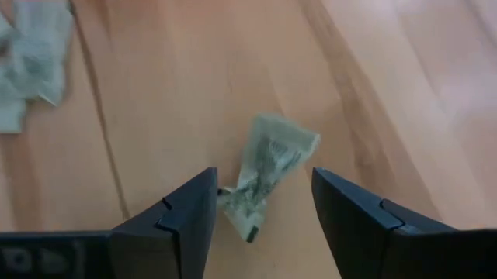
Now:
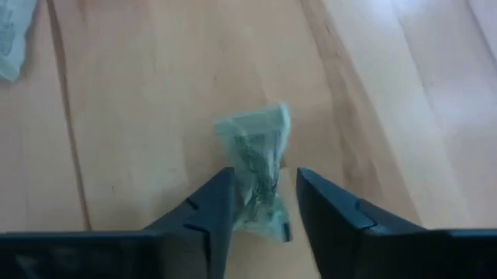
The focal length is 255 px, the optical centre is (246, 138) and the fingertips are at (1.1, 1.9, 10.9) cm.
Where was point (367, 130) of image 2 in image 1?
[376, 123]
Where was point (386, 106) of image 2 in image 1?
[393, 100]
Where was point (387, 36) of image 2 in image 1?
[387, 34]
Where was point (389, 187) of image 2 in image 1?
[401, 175]
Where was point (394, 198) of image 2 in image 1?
[408, 186]
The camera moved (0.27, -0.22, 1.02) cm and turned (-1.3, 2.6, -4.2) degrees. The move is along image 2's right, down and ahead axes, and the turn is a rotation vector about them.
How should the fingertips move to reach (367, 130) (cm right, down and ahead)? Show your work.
In image 1: (376, 123)
Lens distortion: small
With the camera's turn undone = (376, 123) rotated by (1.3, -2.6, 4.2) degrees = (363, 127)
Parallax in x = 363 − 367 = -4 px, too small to triangulate
Depth by eye ≈ 12.7 cm
Right of the camera = (x − centre x) × depth ÷ focal length = (367 − 246) × 12.7 ÷ 255 = 6.0 cm
Down from the camera = (y − centre y) × depth ÷ focal length = (130 − 138) × 12.7 ÷ 255 = -0.4 cm
Offset = (right, down, depth) − fingertips = (6.0, -0.4, 12.7) − (1.1, 1.9, 10.9) = (4.9, -2.3, 1.8) cm
Is that point where the fingertips would close? no
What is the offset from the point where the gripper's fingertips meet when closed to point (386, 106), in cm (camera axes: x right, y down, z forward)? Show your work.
In image 1: (393, 100)
Lens distortion: small
With the camera's turn undone = (393, 100) rotated by (1.3, -2.6, 4.2) degrees = (381, 105)
Parallax in x = 381 − 386 = -5 px, too small to triangulate
Depth by eye ≈ 13.2 cm
Right of the camera = (x − centre x) × depth ÷ focal length = (386 − 246) × 13.2 ÷ 255 = 7.2 cm
Down from the camera = (y − centre y) × depth ÷ focal length = (106 − 138) × 13.2 ÷ 255 = -1.7 cm
Offset = (right, down, depth) − fingertips = (7.2, -1.7, 13.2) − (1.1, 1.9, 10.9) = (6.1, -3.6, 2.3) cm
Is that point where the fingertips would close? no
